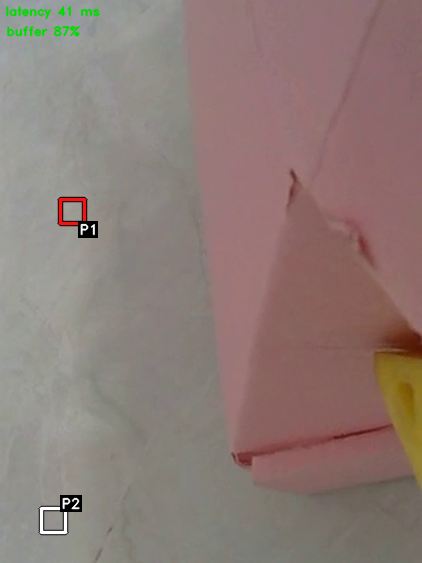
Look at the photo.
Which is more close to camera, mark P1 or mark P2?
Mark P2.
